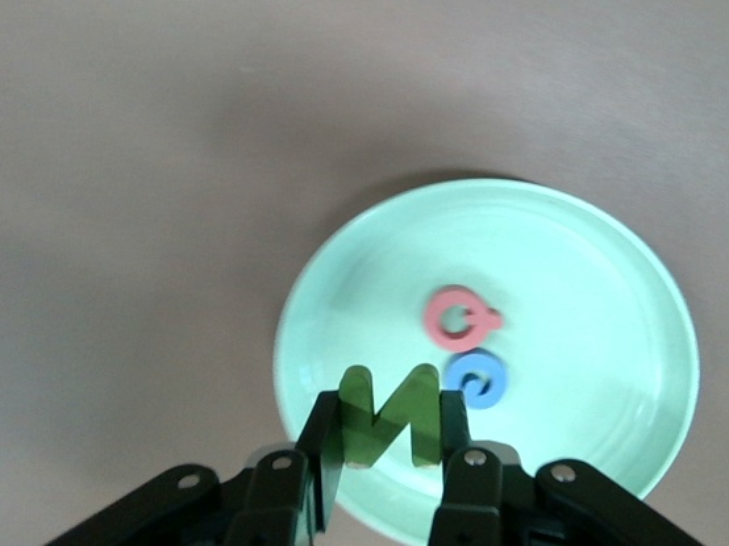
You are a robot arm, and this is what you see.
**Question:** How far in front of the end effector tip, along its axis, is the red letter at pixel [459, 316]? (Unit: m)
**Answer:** around 0.093 meters

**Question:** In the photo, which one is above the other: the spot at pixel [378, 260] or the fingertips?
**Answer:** the spot at pixel [378, 260]

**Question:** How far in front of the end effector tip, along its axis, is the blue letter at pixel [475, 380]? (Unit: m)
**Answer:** around 0.089 meters

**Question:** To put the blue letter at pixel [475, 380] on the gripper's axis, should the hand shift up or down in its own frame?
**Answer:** down

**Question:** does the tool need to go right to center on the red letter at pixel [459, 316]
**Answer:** yes

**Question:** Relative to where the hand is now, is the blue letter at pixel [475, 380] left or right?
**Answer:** right

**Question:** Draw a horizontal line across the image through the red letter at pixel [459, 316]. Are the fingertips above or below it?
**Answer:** below

